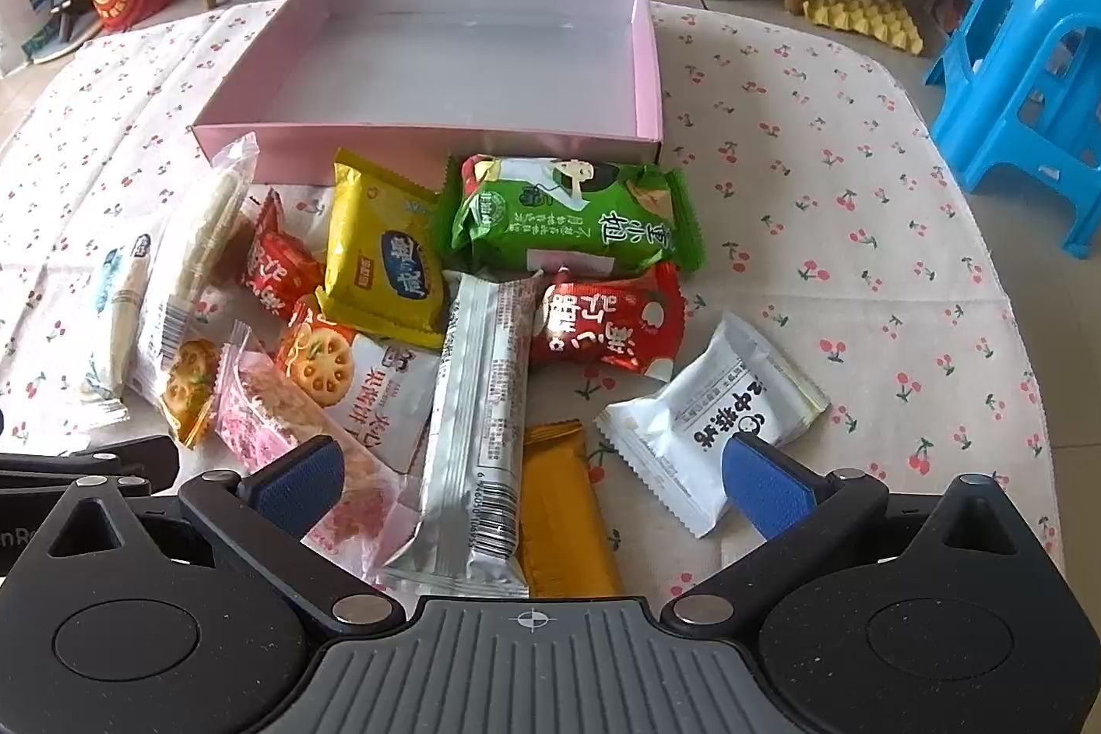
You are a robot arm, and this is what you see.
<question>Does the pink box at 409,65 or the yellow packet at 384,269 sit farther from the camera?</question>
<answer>The pink box</answer>
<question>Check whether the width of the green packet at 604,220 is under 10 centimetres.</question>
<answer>Yes</answer>
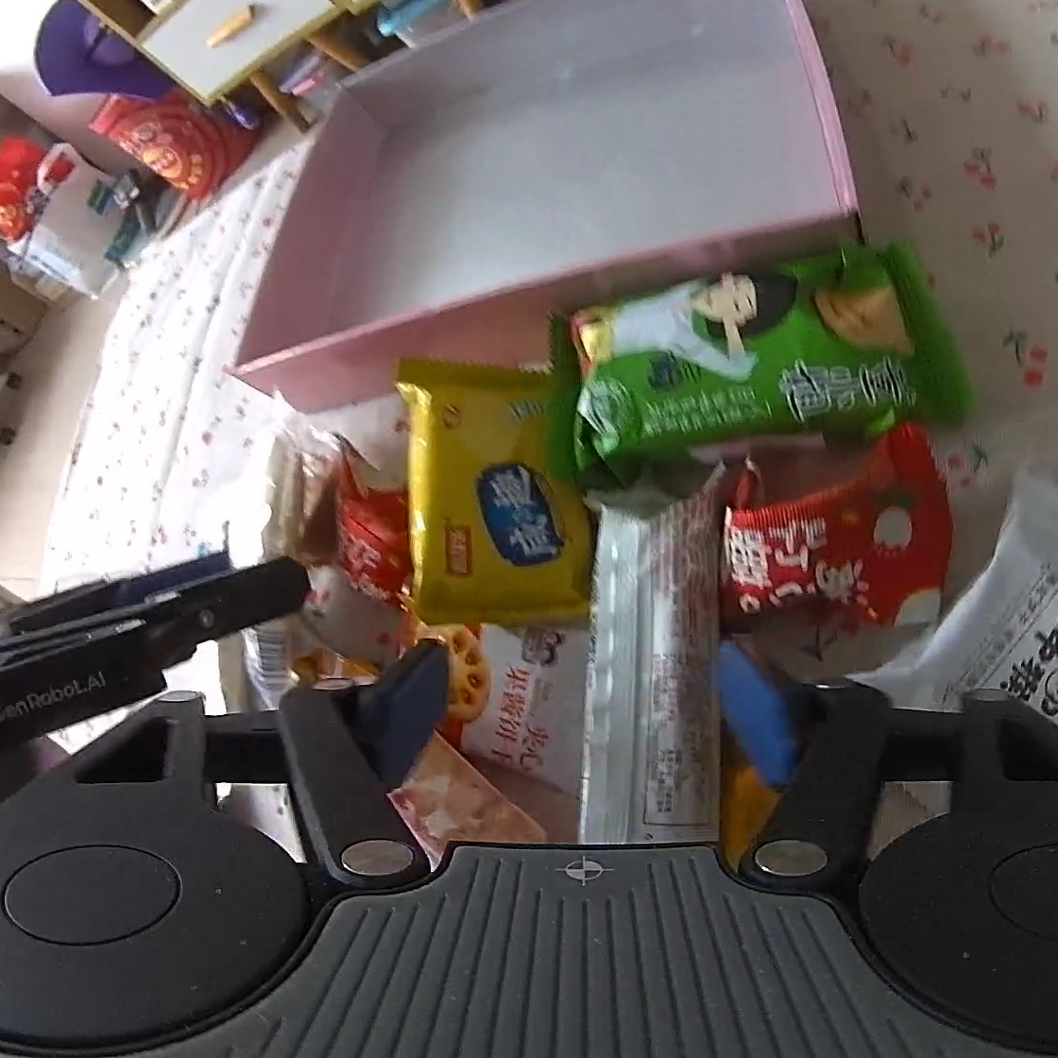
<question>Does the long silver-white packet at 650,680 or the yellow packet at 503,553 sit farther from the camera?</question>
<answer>The yellow packet</answer>
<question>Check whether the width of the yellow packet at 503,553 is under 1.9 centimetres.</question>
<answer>No</answer>
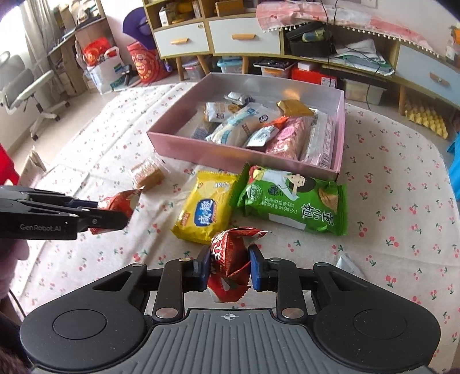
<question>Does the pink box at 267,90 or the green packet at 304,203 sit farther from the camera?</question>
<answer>The pink box</answer>
